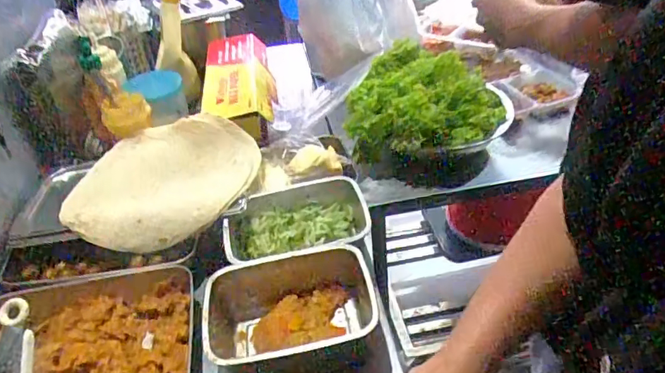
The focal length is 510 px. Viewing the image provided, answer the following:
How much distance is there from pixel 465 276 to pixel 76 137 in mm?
1280

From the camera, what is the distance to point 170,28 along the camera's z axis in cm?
100.5

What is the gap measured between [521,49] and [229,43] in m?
0.620

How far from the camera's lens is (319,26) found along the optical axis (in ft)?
3.455

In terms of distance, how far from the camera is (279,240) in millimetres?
702

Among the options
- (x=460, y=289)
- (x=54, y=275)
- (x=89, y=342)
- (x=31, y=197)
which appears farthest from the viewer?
(x=460, y=289)

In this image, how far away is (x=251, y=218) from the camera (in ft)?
2.337

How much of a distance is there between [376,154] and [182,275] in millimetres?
345

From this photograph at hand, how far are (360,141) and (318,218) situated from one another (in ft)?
0.527

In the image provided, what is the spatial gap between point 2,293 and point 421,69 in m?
0.689

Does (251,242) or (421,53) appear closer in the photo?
(251,242)

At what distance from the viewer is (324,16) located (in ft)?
3.358

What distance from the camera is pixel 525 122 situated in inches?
35.46

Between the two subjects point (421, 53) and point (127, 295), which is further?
point (421, 53)

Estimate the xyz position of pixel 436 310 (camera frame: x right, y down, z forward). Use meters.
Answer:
(0.279, 0.335, 1.374)

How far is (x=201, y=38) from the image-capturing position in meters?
1.124

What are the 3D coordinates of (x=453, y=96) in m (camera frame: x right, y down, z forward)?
(0.194, -0.145, 0.813)

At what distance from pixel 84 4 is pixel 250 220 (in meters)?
0.651

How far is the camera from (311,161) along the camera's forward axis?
30.09 inches

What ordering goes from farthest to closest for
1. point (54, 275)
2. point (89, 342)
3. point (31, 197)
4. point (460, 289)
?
point (460, 289), point (31, 197), point (54, 275), point (89, 342)

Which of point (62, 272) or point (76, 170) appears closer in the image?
point (62, 272)

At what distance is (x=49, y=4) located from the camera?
0.910m

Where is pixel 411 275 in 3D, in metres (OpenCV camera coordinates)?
(0.260, 0.293, 1.675)
